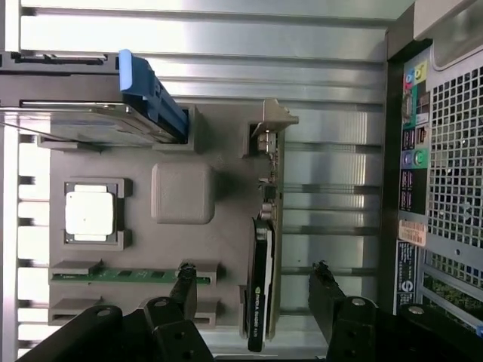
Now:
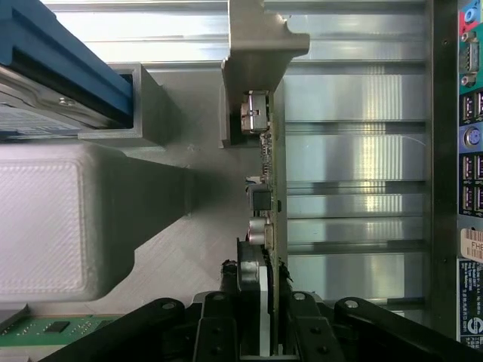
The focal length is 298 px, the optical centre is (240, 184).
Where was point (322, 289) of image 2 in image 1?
[306, 258]
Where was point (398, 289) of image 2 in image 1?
[359, 261]
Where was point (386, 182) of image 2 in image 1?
[354, 186]
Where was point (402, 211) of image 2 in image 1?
[363, 207]
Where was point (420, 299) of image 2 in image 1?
[372, 269]
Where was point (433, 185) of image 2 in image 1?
[383, 189]
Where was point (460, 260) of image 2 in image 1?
[399, 241]
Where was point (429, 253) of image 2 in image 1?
[379, 236]
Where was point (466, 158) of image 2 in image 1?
[404, 172]
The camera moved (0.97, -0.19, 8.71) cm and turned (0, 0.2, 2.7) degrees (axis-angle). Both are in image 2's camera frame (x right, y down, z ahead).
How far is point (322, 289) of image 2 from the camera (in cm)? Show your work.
Same point in image 1: (306, 258)
Lens distortion: small
Corrected for the turn = (306, 258) rotated by (0, -0.2, -2.7) degrees = (308, 255)
Shift in y = 255 - 289 = -34 px
Pixels from centre = 255 - 184 = 71 px
Depth = (focal length × move down - pixels from centre × move ahead) / shift = (298 × (-0.19) - 71 × 8.71) / (-34) = (-56.62 - 618.41) / (-34) = -675.03 / (-34) = 19.9 cm
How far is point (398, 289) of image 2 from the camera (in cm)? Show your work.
Same point in image 1: (359, 261)
Lens distortion: small
Corrected for the turn = (359, 261) rotated by (0, -0.2, -2.7) degrees = (361, 255)
Shift in x = 361 - 398 = -37 px
Pixels from centre = 361 - 240 = 121 px
Depth = (focal length × move right - pixels from centre × move ahead) / shift = (298 × 0.97 - 121 × 8.71) / (-37) = (289.06 - 1053.91) / (-37) = -764.85 / (-37) = 20.7 cm
